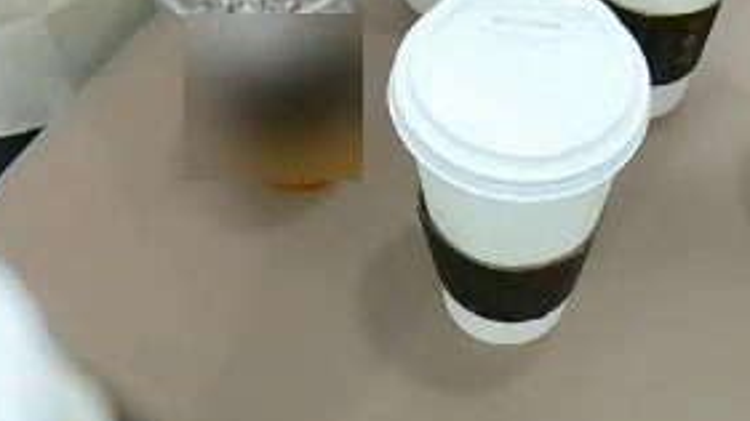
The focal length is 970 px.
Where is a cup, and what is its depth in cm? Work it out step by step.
Location: (521, 78)
Endpoints: (419, 185), (648, 120)
Apparent size = √((648 - 419)² + (185 - 120)²) = 238 px
Physical size ≈ 8.3 cm
Distance from the camera = focal length × physical size / apparent size = 970 × 8.3 / 238 = 33.8 cm
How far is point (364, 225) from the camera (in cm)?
48.8
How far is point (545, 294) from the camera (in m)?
0.40
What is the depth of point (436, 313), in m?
0.46
